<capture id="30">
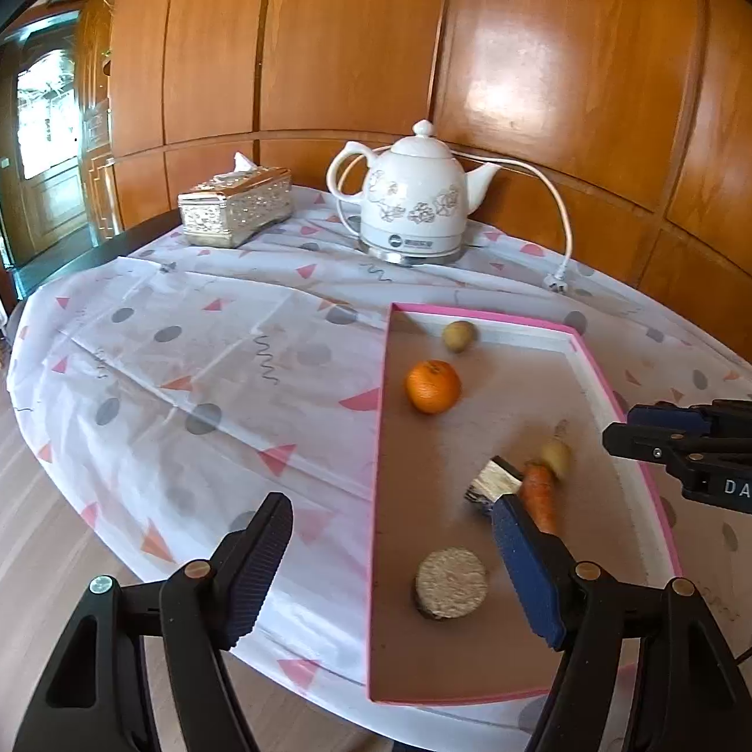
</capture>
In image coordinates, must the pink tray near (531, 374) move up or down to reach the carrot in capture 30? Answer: down
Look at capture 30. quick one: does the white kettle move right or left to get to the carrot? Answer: right
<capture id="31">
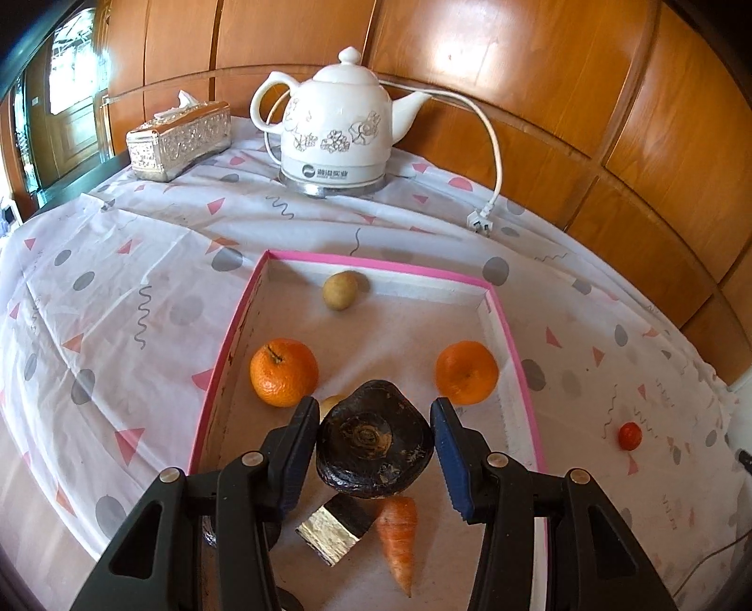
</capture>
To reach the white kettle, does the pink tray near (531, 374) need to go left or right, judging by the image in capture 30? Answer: left
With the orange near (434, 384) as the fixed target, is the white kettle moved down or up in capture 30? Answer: down
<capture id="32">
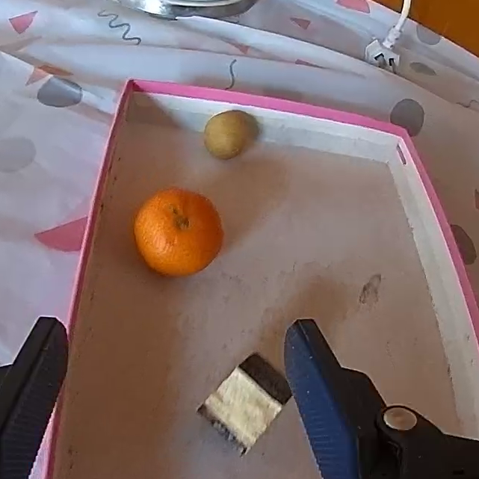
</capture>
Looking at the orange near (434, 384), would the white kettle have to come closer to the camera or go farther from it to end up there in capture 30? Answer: closer
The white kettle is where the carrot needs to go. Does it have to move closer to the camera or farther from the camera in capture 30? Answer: farther
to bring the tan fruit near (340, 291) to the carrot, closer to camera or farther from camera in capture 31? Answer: closer
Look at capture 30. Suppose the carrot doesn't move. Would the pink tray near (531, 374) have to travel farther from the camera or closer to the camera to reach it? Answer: closer
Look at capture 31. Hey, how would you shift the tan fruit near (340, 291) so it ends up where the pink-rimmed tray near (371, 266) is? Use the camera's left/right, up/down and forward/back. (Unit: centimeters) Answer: right by 2.3 cm, up by 2.1 cm and forward by 1.5 cm
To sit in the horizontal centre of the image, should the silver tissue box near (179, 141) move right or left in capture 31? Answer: right
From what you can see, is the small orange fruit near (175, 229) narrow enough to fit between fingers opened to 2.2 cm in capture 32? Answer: no
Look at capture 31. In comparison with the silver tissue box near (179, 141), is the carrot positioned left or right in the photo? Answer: right
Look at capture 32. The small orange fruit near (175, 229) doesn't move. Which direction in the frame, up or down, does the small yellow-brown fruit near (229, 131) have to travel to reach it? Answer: down
